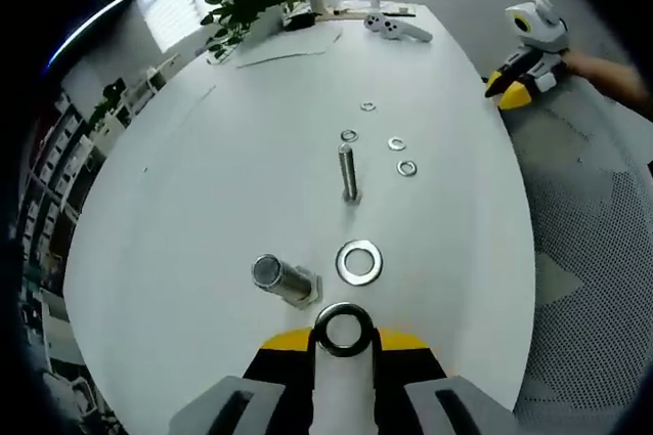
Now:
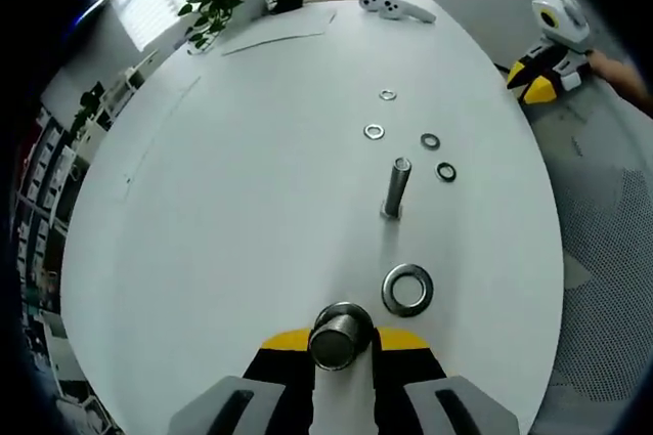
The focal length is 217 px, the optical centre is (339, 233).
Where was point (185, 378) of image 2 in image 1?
[168, 334]
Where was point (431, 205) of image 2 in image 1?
[390, 195]
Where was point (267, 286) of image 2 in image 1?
[246, 253]
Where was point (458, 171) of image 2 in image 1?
[419, 167]
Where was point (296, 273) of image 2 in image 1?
[270, 244]
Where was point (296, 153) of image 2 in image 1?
[285, 152]
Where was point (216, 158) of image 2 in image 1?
[223, 154]
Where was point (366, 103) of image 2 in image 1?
[349, 114]
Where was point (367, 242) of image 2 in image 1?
[330, 222]
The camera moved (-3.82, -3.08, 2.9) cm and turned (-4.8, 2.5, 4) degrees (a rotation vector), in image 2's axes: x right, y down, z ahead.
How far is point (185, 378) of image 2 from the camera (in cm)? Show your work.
Same point in image 1: (168, 334)
Lens distortion: too large to triangulate
Depth by eye ~ 13.4 cm
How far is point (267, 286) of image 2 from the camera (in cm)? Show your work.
Same point in image 1: (246, 253)
Lens distortion: too large to triangulate
Depth by eye ~ 15.4 cm
